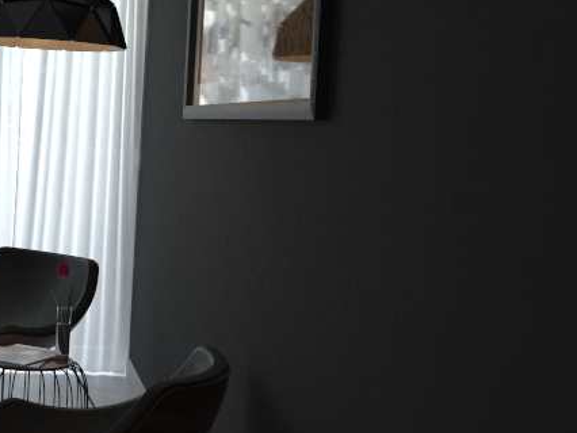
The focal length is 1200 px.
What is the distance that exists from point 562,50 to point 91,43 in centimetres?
306

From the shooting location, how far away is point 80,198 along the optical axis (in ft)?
20.0

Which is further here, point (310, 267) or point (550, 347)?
point (310, 267)

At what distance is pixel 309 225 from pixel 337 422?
0.49m

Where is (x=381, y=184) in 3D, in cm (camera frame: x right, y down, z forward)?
(17, -6, 227)

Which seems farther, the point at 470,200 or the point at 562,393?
the point at 470,200

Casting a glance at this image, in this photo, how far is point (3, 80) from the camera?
5940mm

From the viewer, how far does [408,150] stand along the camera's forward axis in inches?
84.0

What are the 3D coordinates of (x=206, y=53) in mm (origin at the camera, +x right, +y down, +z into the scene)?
(-289, -579, 4224)

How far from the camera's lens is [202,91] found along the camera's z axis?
14.0 feet

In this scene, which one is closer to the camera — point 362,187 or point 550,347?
point 550,347

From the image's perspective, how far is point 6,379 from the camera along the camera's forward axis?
19.2ft

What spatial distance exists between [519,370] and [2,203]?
15.4 ft

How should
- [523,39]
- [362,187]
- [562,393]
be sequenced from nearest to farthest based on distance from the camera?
[562,393], [523,39], [362,187]

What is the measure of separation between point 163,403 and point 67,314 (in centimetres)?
145

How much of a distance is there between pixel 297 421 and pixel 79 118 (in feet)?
11.6

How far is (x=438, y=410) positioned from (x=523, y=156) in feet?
1.57

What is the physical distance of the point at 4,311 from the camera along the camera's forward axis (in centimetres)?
541

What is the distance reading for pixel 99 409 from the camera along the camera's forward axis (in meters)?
3.54

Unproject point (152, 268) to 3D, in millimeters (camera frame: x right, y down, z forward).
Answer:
(-619, 238, 5440)

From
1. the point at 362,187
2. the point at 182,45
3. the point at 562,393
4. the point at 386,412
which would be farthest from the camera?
the point at 182,45

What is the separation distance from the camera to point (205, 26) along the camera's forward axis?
4.28 metres

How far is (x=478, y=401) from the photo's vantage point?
1799 mm
